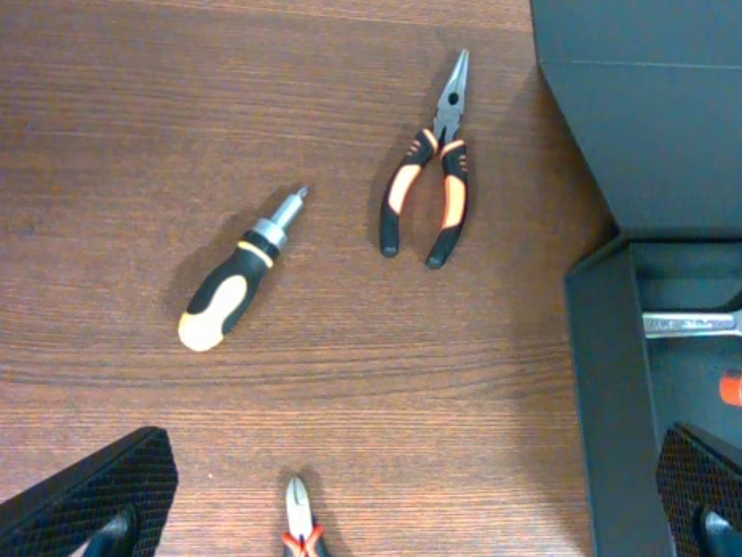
**Question:** What's the left-right separation from the fingertips to the long-nose pliers at pixel (438, 141)? Give it in mm.
**Answer:** 13 millimeters to the right

**Question:** Determine the axial distance between the fingertips and the long-nose pliers at pixel (438, 141). Give it in mm.
**Answer:** 282 millimeters

**Question:** How far ahead, along the approach direction, is the screwdriver from the gripper fingers? Give it in mm.
**Answer:** 182 millimeters

**Question:** Could you tell me how far to the left or right the screwdriver is from the fingers? Give it in mm.
**Answer:** 110 millimeters to the left

